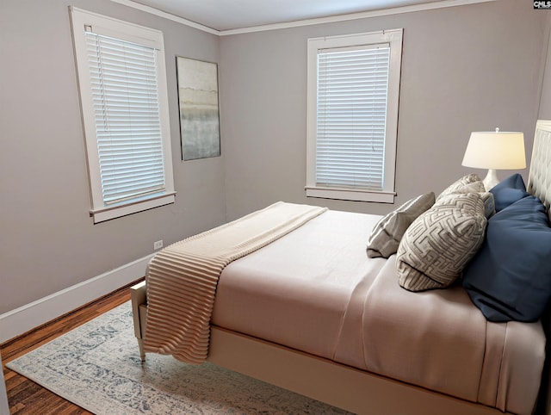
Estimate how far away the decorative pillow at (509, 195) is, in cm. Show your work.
Edge pixels: (494, 200), (524, 183)
True size: about 20.1 cm
Apparent size = sqrt((524 - 494)^2 + (200 - 183)^2) = 34 px
Focal length: about 370 px
Depth = focal length * true size / apparent size = 370 * 20.1 / 34 = 218.7 cm
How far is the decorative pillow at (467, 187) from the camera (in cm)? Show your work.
Edge pixels: (438, 194), (495, 212)
True size: about 33.1 cm
Apparent size = sqrt((495 - 438)^2 + (212 - 194)^2) = 60 px
Depth = focal length * true size / apparent size = 370 * 33.1 / 60 = 204.1 cm
